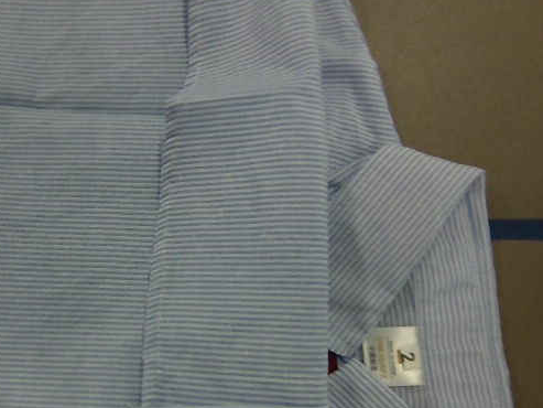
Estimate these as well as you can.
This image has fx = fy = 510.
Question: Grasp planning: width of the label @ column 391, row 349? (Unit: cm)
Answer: 2.5 cm

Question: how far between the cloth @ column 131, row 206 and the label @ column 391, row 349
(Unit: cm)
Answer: 13.6 cm

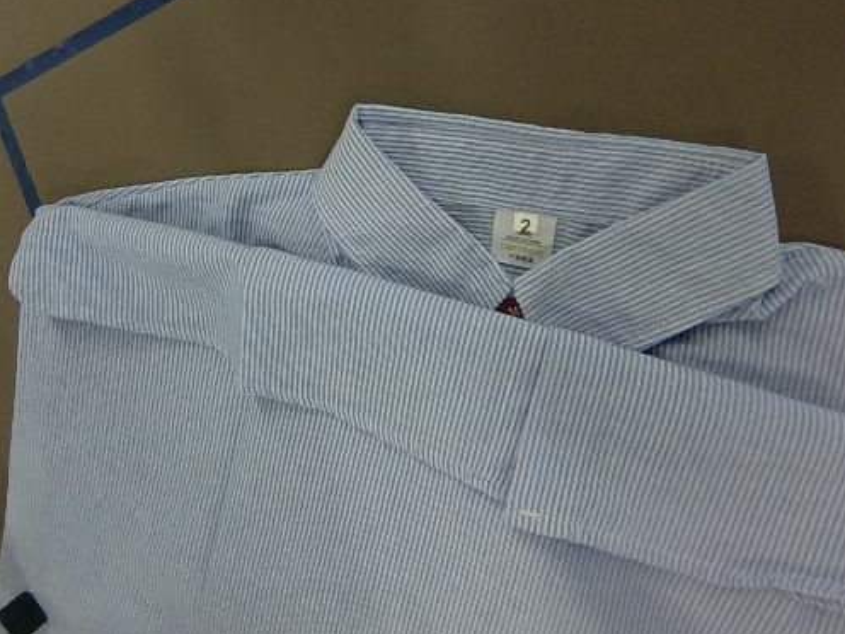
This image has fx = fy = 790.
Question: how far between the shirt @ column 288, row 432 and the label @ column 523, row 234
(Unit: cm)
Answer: 14.7 cm

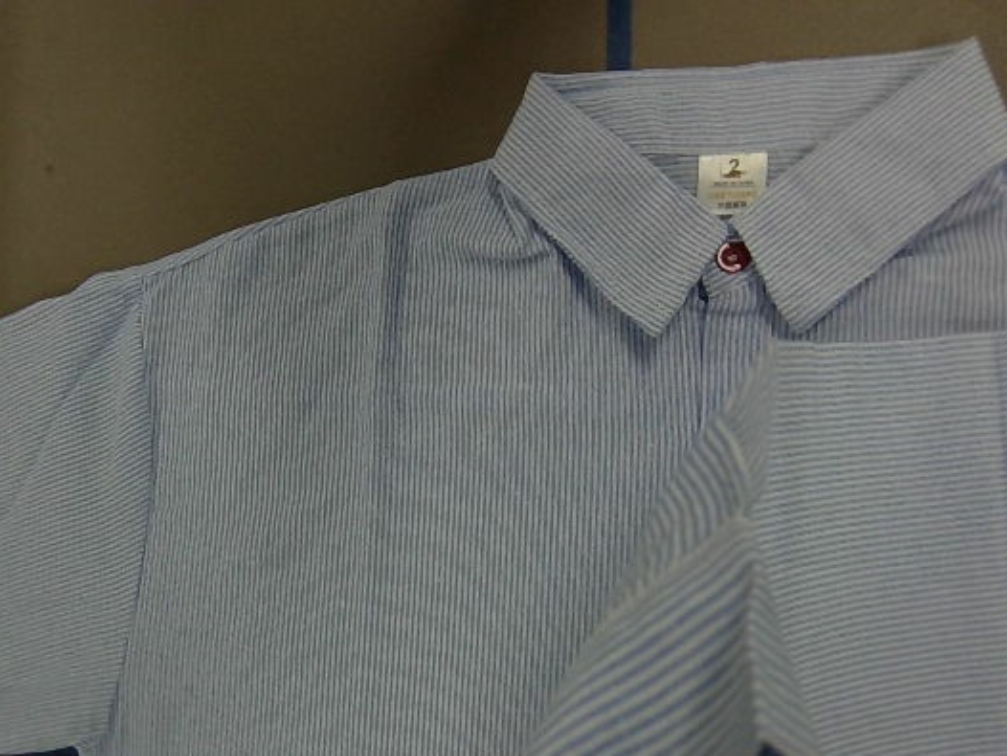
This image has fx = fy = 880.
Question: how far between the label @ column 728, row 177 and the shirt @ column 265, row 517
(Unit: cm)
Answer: 24.2 cm

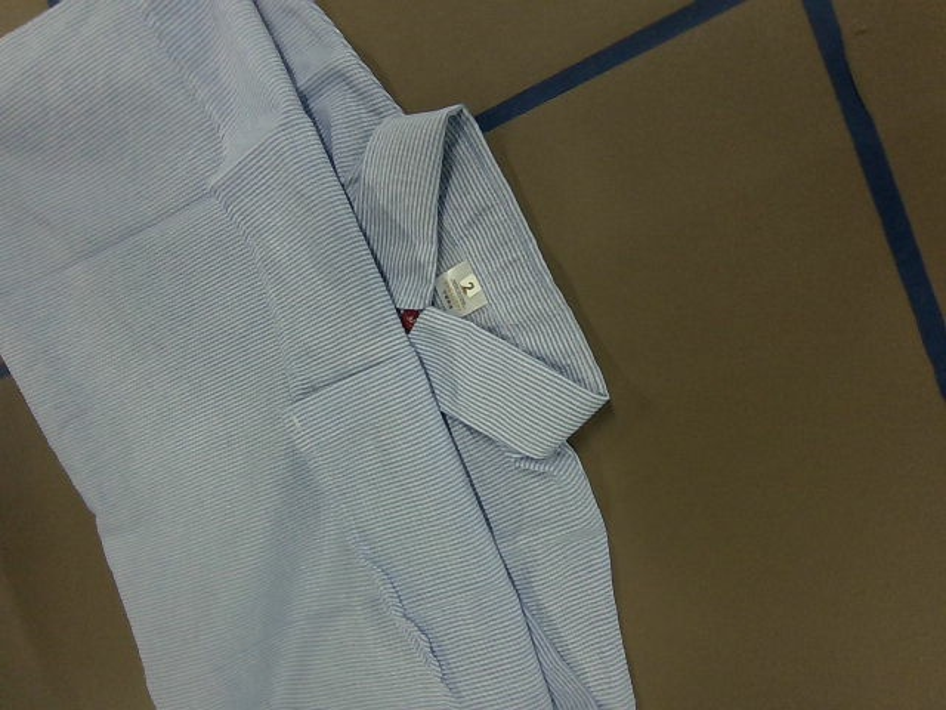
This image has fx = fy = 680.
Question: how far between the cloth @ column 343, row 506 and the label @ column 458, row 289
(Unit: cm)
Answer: 13.6 cm

